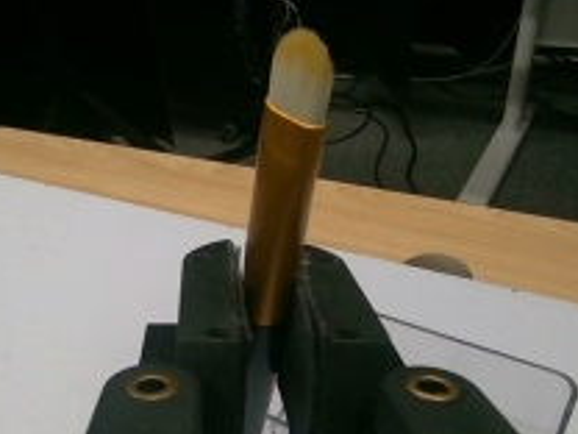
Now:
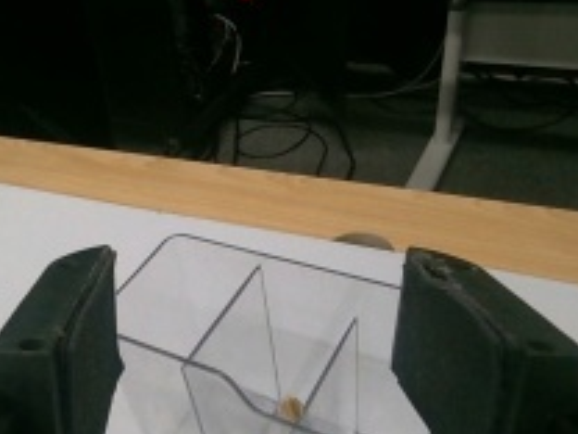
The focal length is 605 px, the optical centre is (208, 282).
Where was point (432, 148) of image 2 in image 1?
[499, 138]
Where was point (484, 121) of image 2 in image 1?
[558, 107]
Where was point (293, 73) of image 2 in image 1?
[354, 56]
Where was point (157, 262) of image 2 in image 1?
hidden
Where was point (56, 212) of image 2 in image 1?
[127, 223]
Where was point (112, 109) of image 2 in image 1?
[170, 95]
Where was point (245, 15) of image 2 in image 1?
out of view
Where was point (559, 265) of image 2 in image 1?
out of view
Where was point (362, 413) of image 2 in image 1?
out of view
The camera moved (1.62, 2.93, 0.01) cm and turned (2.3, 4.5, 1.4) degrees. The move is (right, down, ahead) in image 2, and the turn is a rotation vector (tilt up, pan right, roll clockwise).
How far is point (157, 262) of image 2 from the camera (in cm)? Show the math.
Match in image 1: hidden, so can't triangulate
Depth by eye: about 25.7 cm
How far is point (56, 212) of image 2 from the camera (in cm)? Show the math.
Match in image 1: (127, 223)
Lens distortion: small
Corrected for the turn = (127, 223) rotated by (-2.3, -4.5, -1.4) degrees = (77, 249)
Parallax in y = 249 - 212 = 37 px
Pixels from centre = 249 - 282 = -33 px
Depth = (focal length * move down - pixels from centre * move ahead) / parallax = (605 * 2.93 - (-33) * 0.01) / 37 = (1772.65 - (-0.33)) / 37 = 1772.98 / 37 = 47.9 cm
